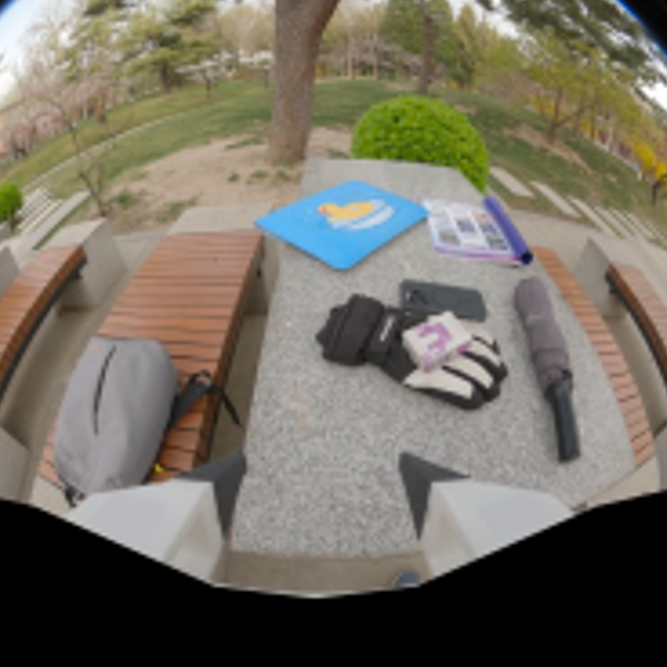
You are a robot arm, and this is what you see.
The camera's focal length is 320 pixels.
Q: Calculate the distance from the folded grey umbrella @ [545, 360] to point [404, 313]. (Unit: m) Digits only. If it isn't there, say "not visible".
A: 0.221
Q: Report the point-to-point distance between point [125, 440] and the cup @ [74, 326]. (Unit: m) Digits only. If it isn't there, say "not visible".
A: not visible
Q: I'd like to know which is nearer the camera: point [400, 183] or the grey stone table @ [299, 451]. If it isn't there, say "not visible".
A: grey stone table @ [299, 451]
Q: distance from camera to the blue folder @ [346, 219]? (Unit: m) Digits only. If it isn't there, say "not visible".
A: 0.632
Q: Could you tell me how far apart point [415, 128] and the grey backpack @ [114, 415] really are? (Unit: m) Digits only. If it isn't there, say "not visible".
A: 1.981
